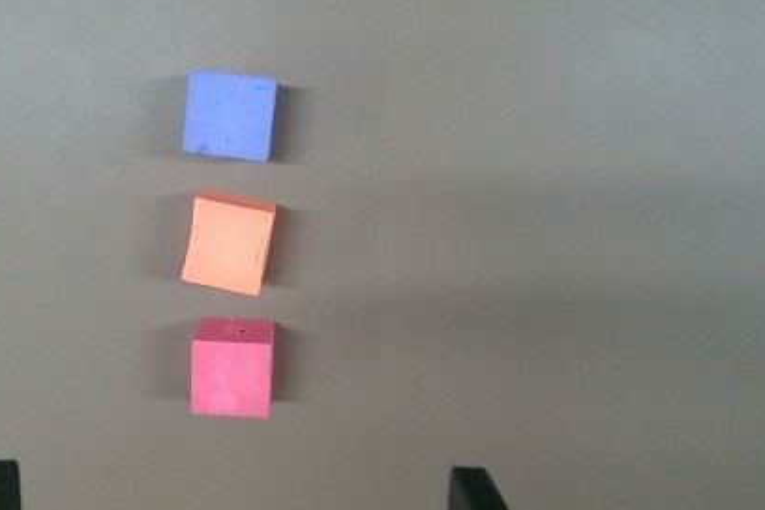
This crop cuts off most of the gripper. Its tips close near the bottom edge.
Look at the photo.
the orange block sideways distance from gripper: Left by 3 centimetres
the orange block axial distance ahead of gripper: 37 centimetres
